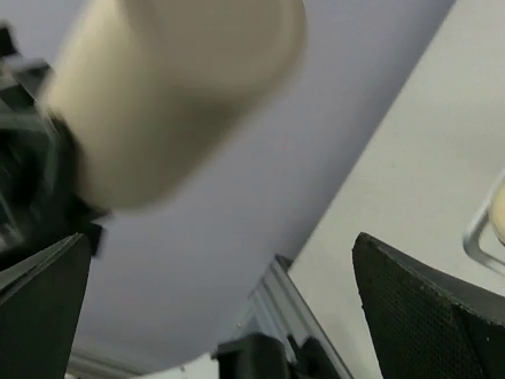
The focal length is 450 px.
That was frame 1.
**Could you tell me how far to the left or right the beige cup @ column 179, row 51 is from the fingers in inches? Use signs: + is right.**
-0.4

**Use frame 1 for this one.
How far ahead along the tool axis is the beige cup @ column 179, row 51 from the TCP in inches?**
0.9

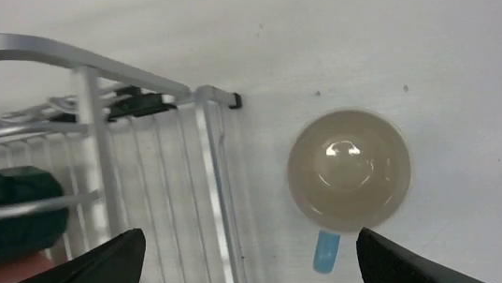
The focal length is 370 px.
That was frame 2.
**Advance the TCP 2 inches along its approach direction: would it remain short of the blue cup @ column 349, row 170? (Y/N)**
Y.

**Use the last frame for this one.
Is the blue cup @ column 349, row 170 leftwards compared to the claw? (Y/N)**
N.

